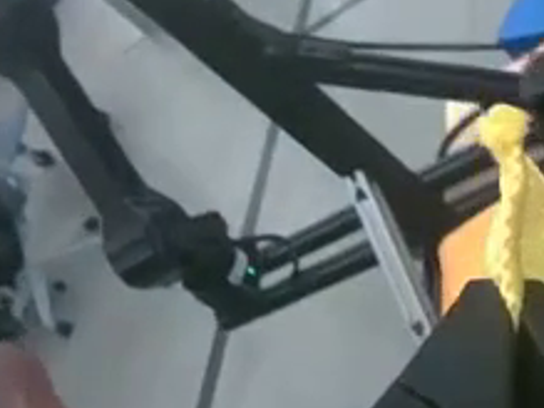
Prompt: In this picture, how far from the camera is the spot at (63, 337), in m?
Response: 3.344 m

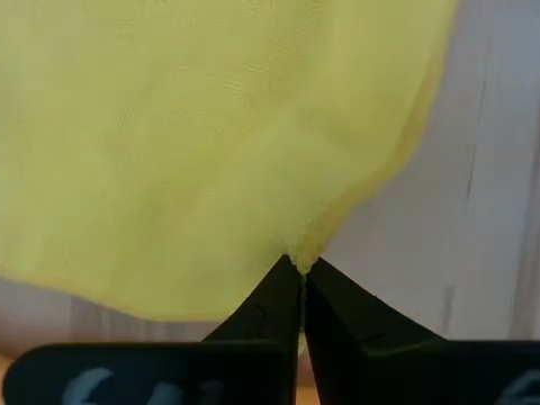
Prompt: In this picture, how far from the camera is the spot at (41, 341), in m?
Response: 0.152 m

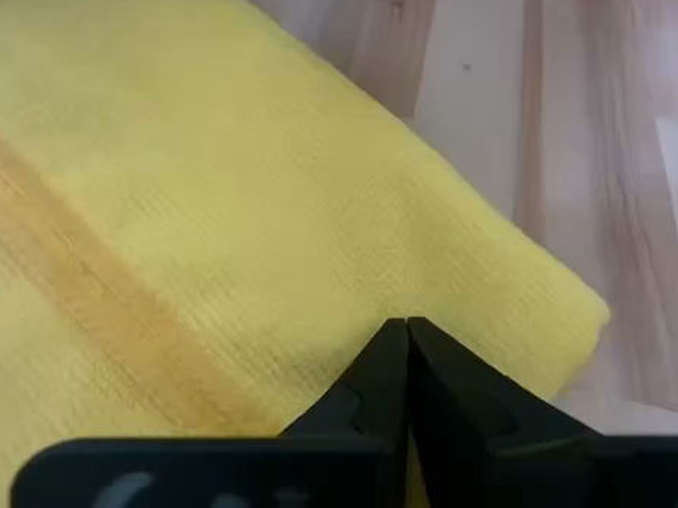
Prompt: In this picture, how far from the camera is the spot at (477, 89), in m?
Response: 0.153 m

